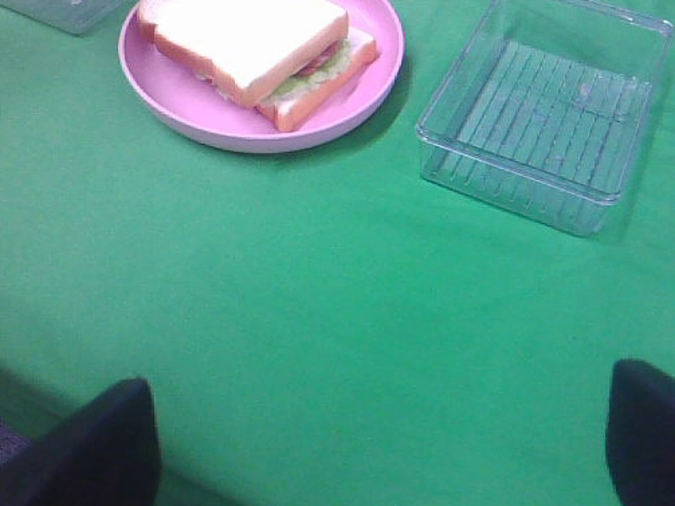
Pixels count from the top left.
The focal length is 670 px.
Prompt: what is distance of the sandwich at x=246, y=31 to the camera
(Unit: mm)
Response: 490 mm

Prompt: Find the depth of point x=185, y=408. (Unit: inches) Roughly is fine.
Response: 14 in

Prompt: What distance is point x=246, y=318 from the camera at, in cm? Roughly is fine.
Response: 40 cm

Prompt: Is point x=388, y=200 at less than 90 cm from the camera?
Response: yes

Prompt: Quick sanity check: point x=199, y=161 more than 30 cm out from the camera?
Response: yes

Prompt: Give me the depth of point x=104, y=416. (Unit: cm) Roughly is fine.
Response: 10 cm

